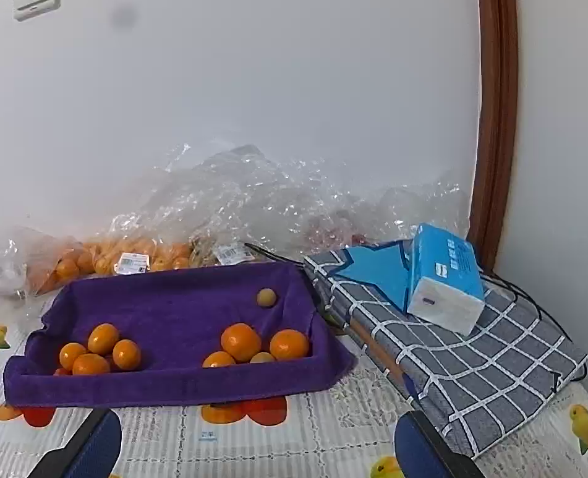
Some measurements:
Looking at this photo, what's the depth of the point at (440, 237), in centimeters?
50.0
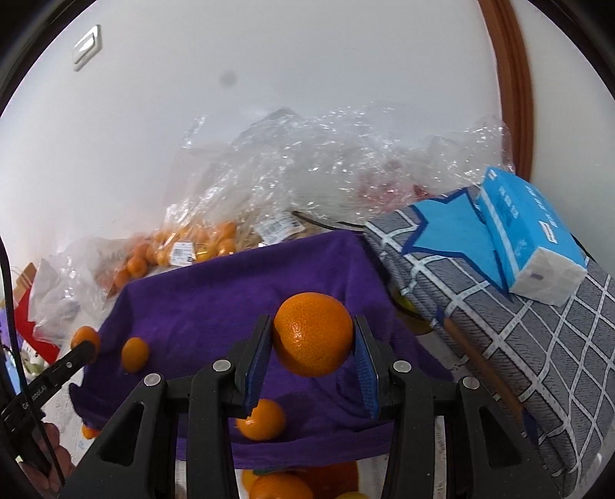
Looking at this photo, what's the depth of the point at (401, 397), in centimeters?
6.5
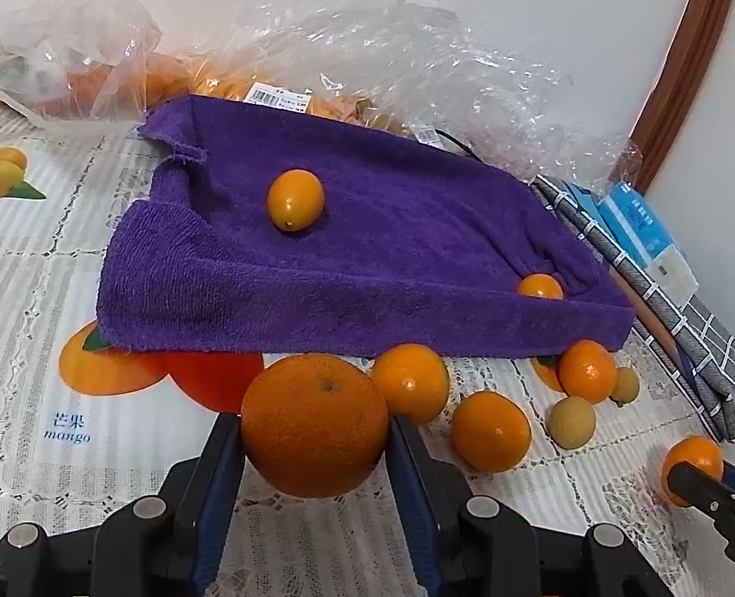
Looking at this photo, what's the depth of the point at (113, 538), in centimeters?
5.9
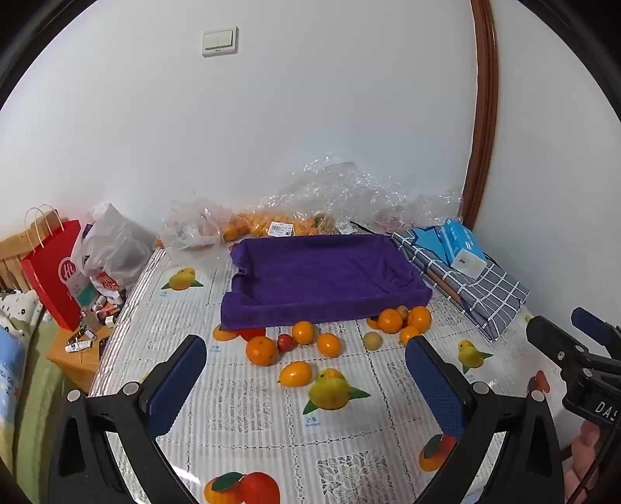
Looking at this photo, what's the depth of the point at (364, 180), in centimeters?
61.2
